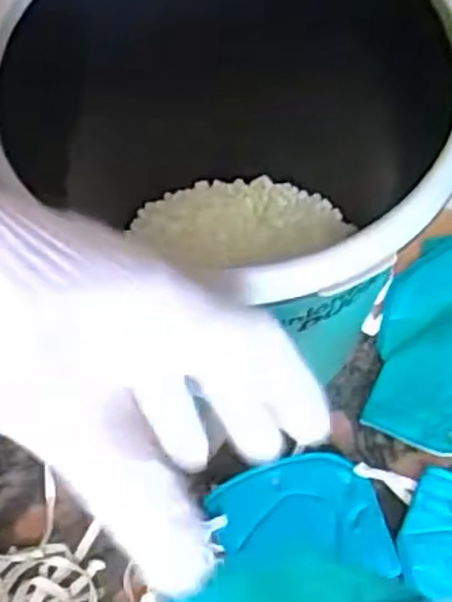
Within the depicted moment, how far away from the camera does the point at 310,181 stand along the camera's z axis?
0.625 meters

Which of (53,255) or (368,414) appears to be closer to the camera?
(53,255)

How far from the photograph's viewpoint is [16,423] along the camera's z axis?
215 millimetres

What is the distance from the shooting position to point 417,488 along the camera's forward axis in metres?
0.542

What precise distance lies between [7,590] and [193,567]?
1.214 feet

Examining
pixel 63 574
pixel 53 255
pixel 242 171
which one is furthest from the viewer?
pixel 242 171

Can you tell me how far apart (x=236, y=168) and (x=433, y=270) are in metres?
0.172

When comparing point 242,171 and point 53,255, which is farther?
point 242,171

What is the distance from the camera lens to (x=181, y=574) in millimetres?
217

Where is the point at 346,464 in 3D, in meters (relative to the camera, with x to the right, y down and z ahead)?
(0.088, 0.118, 0.559)

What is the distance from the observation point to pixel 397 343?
604mm

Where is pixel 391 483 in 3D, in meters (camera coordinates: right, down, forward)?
(0.119, 0.131, 0.551)

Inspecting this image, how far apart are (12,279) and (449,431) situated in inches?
16.16

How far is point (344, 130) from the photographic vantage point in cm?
58.8

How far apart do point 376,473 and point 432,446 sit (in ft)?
0.145

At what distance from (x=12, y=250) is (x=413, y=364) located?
0.426 meters

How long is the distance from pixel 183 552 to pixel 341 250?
17.3 cm

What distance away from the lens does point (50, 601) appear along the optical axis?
20.80 inches

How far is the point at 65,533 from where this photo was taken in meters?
0.559

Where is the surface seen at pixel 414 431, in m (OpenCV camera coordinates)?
(0.137, 0.095, 0.560)

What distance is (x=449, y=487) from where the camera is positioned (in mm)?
541

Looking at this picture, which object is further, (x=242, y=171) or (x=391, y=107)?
(x=242, y=171)

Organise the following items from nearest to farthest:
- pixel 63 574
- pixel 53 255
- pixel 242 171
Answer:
pixel 53 255 < pixel 63 574 < pixel 242 171
